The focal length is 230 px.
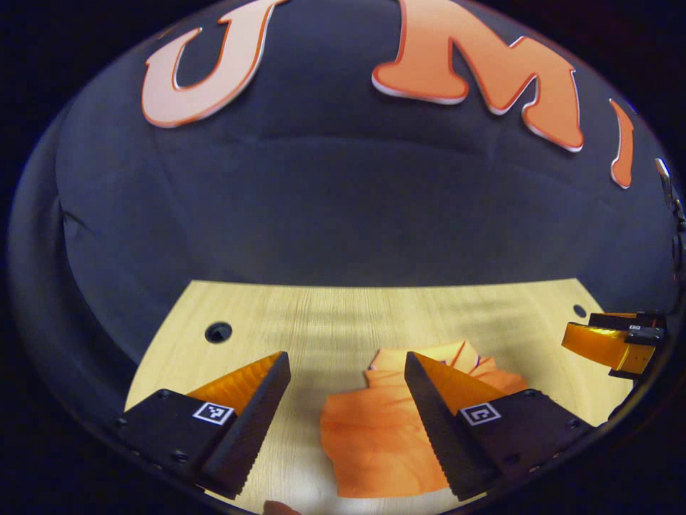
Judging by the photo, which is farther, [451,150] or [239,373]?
[451,150]

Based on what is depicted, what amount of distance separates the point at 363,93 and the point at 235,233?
1.083ft

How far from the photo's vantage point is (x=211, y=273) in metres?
0.412

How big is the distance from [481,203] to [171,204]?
0.533 m

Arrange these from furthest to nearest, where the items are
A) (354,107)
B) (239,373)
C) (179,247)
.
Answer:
1. (179,247)
2. (354,107)
3. (239,373)

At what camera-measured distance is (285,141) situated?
0.903 feet

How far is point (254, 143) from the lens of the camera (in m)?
0.271

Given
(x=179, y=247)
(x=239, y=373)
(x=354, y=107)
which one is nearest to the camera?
(x=239, y=373)

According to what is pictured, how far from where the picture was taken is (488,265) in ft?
1.354

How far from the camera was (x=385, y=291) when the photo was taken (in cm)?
47.9

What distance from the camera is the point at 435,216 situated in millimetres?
361

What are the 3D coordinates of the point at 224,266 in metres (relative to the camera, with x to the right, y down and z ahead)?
(-0.236, 0.019, 0.413)

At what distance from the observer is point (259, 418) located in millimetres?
75

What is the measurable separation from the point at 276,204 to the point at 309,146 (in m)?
0.115

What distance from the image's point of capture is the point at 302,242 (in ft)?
1.292

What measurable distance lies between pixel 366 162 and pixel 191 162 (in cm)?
27.4

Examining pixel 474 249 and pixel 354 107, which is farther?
pixel 474 249

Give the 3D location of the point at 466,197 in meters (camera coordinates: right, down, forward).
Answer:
(0.200, -0.112, 0.322)

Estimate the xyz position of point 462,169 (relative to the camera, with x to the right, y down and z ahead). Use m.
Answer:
(0.181, -0.153, 0.291)

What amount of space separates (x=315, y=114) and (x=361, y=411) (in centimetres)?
47.1

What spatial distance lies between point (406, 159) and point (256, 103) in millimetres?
238

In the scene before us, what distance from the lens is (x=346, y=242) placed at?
39.6 centimetres

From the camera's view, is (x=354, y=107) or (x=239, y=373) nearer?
(x=239, y=373)
